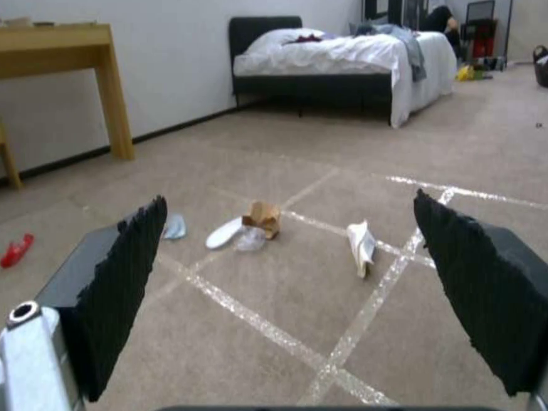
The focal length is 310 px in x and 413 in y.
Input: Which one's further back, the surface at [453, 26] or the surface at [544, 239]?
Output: The surface at [453, 26].
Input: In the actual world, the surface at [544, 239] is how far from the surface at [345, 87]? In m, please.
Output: 1.99 m.
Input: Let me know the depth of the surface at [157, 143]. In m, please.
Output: 2.92 m.
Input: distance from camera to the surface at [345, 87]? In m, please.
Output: 2.87 m.
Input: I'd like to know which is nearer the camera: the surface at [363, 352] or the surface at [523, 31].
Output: The surface at [363, 352].
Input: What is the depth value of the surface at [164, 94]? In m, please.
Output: 3.10 m.
